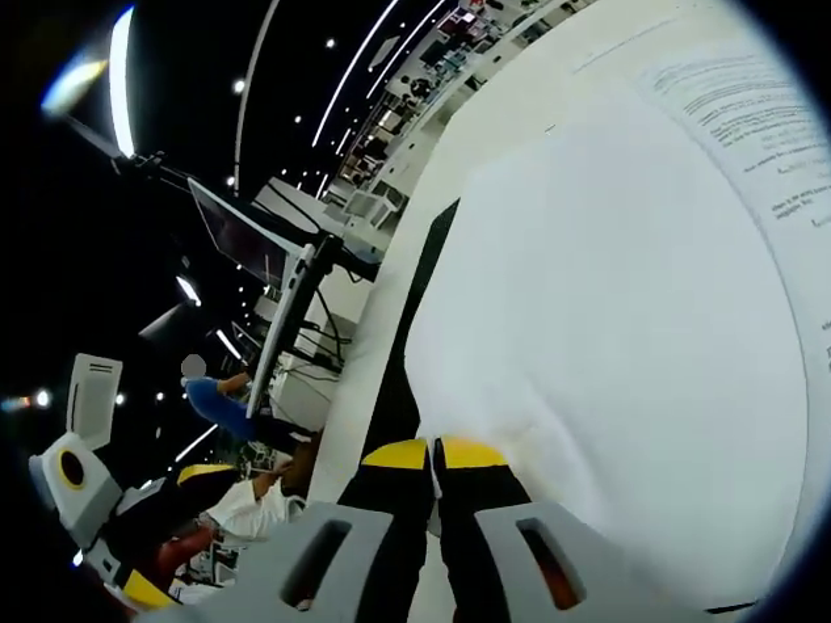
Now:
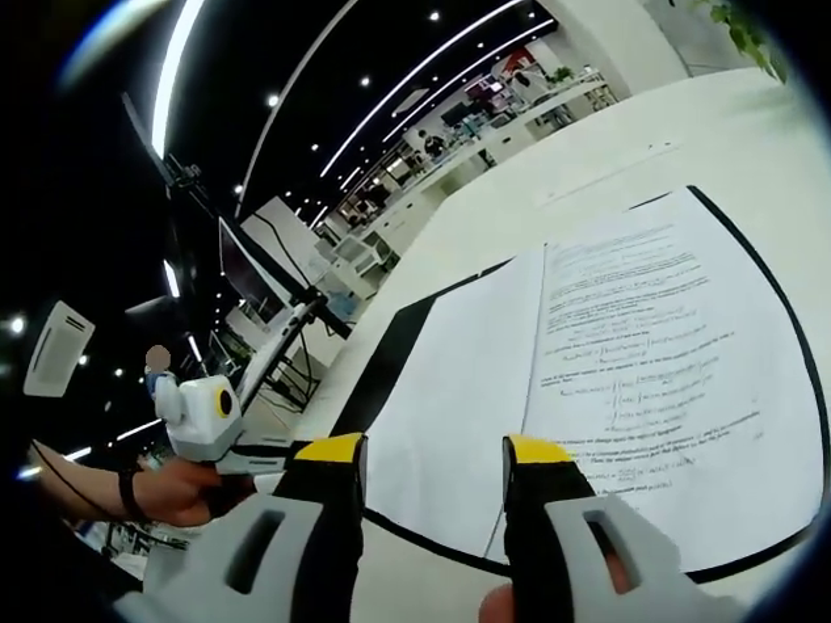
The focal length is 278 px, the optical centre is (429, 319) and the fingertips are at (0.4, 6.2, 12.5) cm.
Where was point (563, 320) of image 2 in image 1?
[735, 128]
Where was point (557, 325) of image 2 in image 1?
[731, 135]
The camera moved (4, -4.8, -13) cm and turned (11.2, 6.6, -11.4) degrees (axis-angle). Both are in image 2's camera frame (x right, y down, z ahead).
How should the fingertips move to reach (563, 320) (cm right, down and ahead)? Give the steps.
Same point in image 1: (735, 128)
Lens distortion: too large to triangulate
Depth by eye ~ 19.8 cm
Right of the camera ~ 10.4 cm
Down from the camera ~ 0.1 cm
From the fingertips = (right, down, depth) - fingertips = (10.4, 0.1, 19.8) - (0.4, 6.2, 12.5) = (10.0, -6.1, 7.3) cm
Would closing now pinch that exact spot? no
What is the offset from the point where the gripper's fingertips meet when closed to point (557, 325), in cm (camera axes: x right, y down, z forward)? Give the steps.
Same point in image 1: (731, 135)
Lens distortion: too large to triangulate
Depth by eye ~ 19.9 cm
Right of the camera ~ 9.9 cm
Down from the camera ~ 0.5 cm
From the fingertips = (right, down, depth) - fingertips = (9.9, 0.5, 19.9) - (0.4, 6.2, 12.5) = (9.5, -5.7, 7.4) cm
Would closing now pinch that exact spot? no
